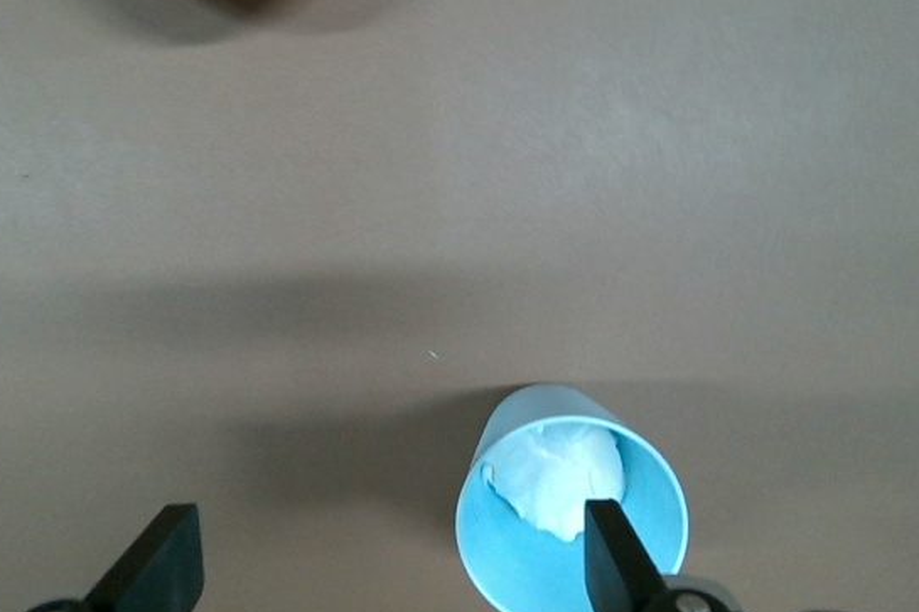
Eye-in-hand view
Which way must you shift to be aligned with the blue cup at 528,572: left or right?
Going by the photo, right.
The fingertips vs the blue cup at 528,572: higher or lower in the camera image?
The fingertips are higher in the camera image.
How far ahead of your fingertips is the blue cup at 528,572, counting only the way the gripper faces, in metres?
About 0.072 m, forward only.
